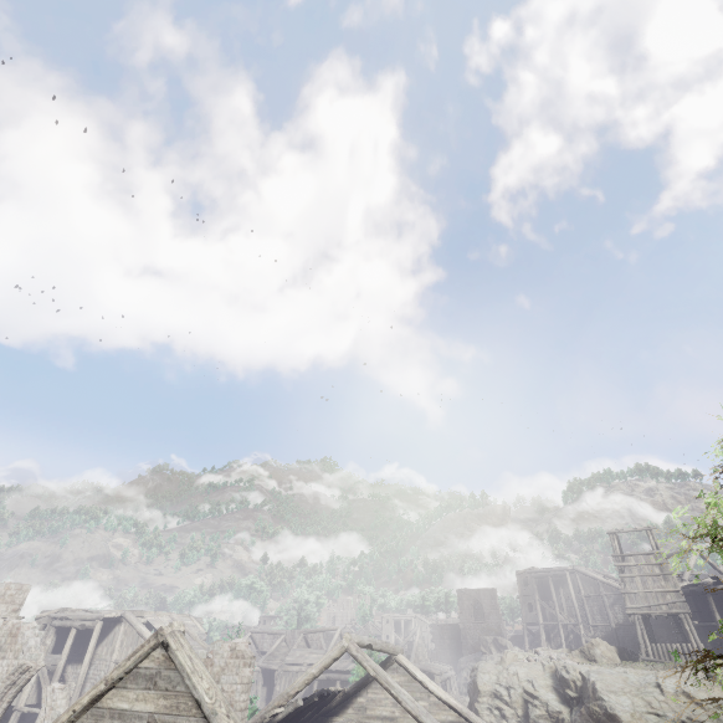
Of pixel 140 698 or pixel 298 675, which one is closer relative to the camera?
pixel 140 698

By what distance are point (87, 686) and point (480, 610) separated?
55.1 metres

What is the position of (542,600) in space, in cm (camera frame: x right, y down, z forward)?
(2244, 2978, 4795)

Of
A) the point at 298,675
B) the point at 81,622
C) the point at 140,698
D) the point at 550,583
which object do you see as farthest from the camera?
the point at 550,583

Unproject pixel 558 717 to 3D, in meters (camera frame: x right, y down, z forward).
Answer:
(10.99, 19.87, 21.44)

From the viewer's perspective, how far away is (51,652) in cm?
3251

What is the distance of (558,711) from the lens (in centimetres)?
2153

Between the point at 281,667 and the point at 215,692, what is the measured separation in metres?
42.1

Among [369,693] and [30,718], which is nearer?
[369,693]

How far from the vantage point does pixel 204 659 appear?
1840 cm

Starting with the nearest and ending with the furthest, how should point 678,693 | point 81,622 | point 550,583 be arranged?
point 678,693 < point 81,622 < point 550,583

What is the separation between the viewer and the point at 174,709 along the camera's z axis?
26.1 ft

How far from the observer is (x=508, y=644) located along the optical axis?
1738 inches

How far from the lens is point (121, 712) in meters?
8.42

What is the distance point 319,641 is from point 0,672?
4392 centimetres

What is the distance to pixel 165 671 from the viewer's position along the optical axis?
8465 millimetres

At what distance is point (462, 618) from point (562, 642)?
1928 cm

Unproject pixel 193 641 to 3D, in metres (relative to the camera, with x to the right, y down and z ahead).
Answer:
(-13.84, 23.39, 33.04)

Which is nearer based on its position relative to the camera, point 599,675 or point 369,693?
point 369,693

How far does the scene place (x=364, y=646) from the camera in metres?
16.8

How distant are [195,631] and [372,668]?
28182mm

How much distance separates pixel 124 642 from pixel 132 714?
2959 cm

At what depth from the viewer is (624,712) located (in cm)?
1891
